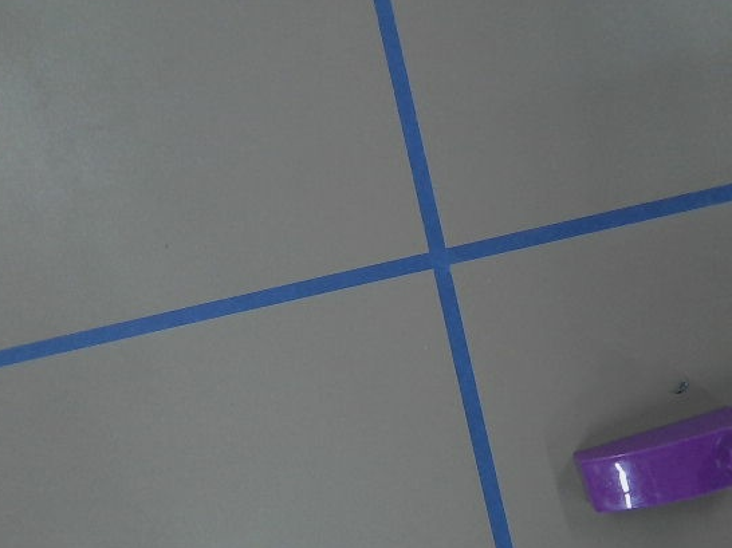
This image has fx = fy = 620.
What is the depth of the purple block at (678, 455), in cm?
35.0
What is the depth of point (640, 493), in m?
0.340
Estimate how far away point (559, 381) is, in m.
0.379
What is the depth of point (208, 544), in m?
0.386
